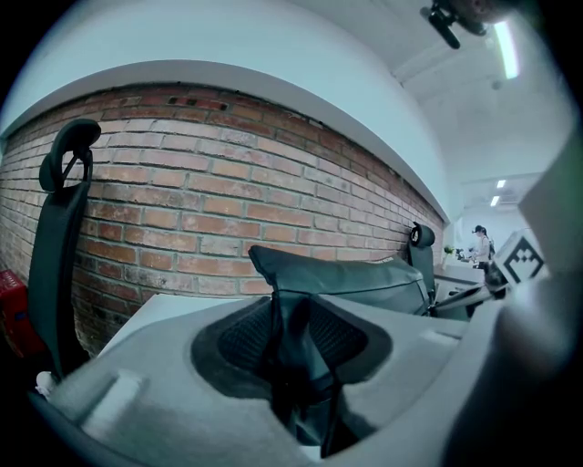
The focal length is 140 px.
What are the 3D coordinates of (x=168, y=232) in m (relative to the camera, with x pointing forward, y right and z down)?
(0.304, -0.335, 0.001)

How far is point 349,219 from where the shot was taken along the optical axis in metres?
0.566

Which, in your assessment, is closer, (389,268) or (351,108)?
(389,268)

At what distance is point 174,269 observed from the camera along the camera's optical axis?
12.17 inches

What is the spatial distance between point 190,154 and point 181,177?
75mm

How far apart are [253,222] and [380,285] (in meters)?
0.355

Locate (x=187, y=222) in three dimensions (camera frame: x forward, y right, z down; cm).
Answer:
(32.6, -28.7, -2.7)

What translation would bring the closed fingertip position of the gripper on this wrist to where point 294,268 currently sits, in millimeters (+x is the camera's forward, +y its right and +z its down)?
(5, -5, -22)

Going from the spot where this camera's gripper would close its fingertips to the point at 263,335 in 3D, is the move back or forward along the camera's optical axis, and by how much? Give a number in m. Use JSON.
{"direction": "back", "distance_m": 0.026}

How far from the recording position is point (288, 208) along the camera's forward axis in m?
0.449

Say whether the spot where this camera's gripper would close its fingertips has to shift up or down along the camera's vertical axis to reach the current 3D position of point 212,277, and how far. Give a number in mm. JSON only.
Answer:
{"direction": "down", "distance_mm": 79}

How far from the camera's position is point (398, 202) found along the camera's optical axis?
76.8 centimetres

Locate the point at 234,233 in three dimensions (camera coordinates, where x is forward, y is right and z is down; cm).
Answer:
(38.1, -16.4, 0.6)

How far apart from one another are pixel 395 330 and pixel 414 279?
0.597 ft

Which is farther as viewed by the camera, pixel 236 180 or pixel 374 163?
pixel 374 163

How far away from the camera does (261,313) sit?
83 mm

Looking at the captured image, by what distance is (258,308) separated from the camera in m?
0.080

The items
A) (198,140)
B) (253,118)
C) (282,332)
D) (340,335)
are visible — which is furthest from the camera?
(253,118)

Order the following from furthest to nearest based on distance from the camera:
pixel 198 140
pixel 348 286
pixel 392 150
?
1. pixel 392 150
2. pixel 198 140
3. pixel 348 286

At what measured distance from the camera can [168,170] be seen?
29.6cm

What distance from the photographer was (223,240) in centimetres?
36.8

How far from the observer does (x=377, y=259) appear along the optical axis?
662 mm

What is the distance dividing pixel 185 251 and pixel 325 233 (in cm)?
46.6

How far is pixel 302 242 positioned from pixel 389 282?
1.116 feet

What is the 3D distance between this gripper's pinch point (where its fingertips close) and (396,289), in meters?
0.130

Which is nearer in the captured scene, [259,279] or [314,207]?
[259,279]

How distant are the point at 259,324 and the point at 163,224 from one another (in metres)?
0.403
